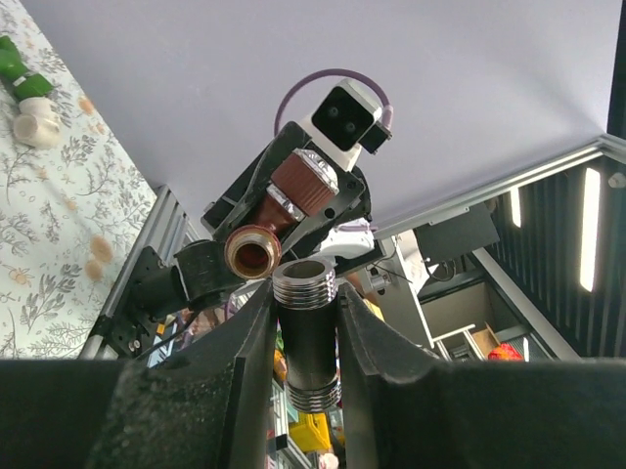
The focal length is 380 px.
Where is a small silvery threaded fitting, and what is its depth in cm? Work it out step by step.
Pixel: (305, 285)
Endpoints: (302, 260), (319, 413)
Size in the image = sqrt((319 - 302)^2 + (413 - 260)^2) = 154 px
Physical size: about 5.0 cm
Depth = focal length * physical size / size in the image = 380 * 5.0 / 154 = 12.3 cm
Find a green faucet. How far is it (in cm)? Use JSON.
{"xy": [24, 83], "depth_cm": 44.1}
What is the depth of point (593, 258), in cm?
326.2
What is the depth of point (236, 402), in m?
0.065
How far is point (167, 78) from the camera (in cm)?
66.8
